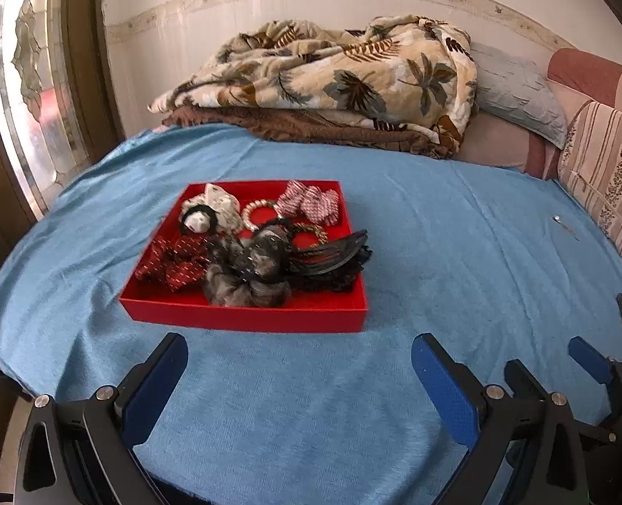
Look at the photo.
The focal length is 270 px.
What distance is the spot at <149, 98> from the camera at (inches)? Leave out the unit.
35.3
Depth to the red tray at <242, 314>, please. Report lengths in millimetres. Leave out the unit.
215
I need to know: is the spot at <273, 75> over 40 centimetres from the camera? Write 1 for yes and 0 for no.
1
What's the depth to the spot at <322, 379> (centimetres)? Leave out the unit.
20.0
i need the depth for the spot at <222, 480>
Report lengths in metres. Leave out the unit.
0.135
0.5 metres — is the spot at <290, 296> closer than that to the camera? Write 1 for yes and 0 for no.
1
